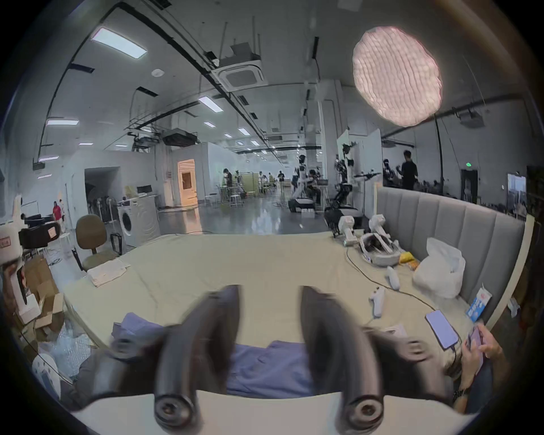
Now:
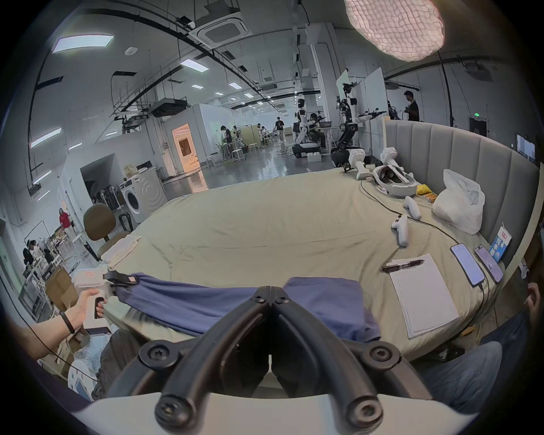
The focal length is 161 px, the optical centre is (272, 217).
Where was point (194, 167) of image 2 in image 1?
[192, 202]
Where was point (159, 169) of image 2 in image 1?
[158, 196]
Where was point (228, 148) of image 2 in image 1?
[227, 192]
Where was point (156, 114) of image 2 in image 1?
[166, 142]
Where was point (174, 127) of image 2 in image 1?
[180, 159]
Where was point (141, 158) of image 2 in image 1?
[143, 180]
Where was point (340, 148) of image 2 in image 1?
[334, 208]
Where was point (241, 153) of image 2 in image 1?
[239, 199]
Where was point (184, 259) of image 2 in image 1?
[170, 303]
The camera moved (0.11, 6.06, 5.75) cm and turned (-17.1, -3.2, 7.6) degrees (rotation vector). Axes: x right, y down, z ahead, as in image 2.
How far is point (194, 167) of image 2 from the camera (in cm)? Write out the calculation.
Match in image 1: (192, 202)
Lens distortion: too large to triangulate
Depth ≈ 675.8 cm
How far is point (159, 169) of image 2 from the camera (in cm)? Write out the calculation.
Match in image 1: (158, 196)
Lens distortion: too large to triangulate
Depth ≈ 619.6 cm
